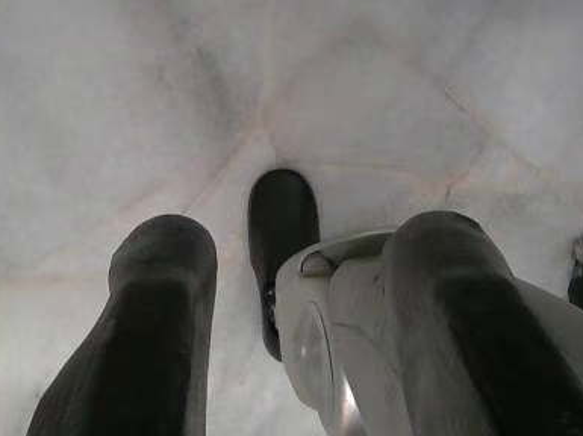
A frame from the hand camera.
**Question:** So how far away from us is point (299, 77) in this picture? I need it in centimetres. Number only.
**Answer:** 59.5

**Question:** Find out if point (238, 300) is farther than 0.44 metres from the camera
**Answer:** yep

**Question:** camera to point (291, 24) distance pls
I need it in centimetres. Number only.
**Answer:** 58.8

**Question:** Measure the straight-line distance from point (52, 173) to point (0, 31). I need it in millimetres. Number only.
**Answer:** 145

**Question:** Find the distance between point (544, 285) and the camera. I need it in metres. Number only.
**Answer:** 0.637

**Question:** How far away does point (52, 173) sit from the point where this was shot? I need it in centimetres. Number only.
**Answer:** 59.7

